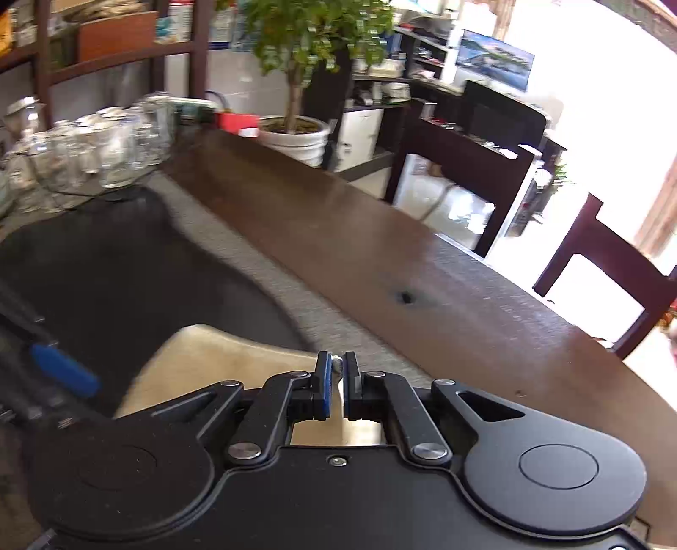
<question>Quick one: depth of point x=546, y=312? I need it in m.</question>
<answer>0.327 metres.</answer>
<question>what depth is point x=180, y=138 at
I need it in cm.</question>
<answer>53.6 centimetres.</answer>
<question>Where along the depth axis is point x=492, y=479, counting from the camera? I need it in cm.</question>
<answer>4.3 centimetres.</answer>
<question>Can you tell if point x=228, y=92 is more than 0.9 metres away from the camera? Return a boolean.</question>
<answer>True</answer>
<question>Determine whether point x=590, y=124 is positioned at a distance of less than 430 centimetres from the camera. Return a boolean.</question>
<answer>True</answer>
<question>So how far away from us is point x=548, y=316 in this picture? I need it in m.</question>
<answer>0.323 metres.</answer>
